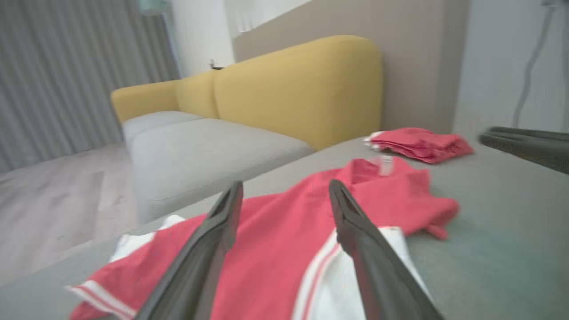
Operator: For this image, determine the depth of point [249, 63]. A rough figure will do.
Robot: The depth is 114 centimeters.
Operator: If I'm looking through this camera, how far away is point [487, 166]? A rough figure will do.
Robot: Somewhere near 39 centimeters.
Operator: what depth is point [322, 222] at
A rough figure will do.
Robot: The camera is 26 centimeters from point [322, 222].
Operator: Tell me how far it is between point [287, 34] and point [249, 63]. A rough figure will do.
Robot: Just about 30 centimeters.
